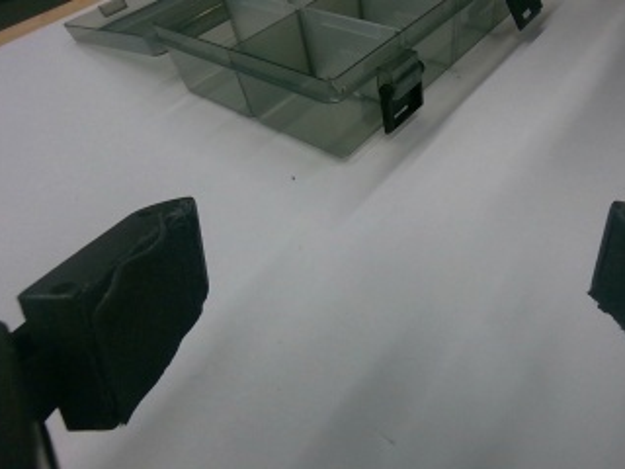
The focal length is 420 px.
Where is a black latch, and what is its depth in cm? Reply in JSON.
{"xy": [399, 73], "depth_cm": 18.5}
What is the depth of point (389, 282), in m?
0.154
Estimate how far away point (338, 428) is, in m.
0.123
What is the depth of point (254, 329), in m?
0.146
